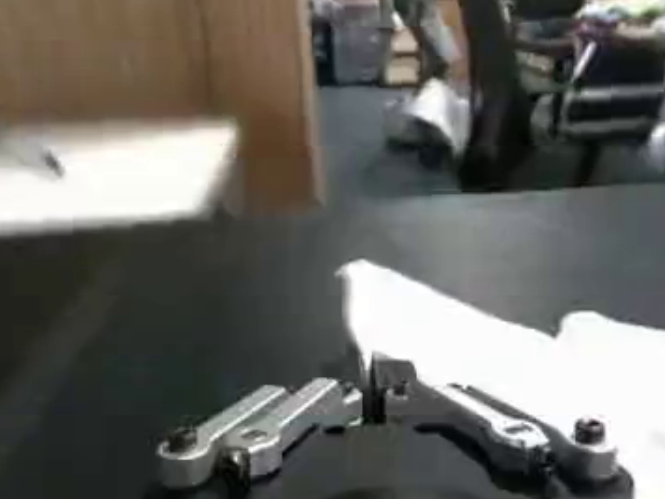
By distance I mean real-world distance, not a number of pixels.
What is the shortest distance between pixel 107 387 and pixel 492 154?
152.4cm

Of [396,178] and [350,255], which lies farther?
[396,178]

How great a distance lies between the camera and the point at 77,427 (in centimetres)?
33.0

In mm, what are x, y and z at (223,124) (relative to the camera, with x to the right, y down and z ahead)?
(-188, -217, 1057)

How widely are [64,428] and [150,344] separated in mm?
81

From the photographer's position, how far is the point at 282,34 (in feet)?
3.294

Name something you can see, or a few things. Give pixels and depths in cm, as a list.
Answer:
- T-shirt (641, 384): 30.8 cm

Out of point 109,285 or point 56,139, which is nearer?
point 109,285

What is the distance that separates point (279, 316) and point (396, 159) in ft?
11.465

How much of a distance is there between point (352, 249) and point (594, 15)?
210.6 centimetres

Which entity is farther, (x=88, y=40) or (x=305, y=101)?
(x=88, y=40)

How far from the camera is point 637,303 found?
399 mm

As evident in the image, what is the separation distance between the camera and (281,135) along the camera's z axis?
1.110 meters

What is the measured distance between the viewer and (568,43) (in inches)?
86.09

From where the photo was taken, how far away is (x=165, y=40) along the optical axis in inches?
51.15

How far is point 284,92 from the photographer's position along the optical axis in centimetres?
105.9

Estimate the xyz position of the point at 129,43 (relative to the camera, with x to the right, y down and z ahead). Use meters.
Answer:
(-0.430, -0.437, 1.291)

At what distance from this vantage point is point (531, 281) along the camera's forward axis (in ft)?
1.442
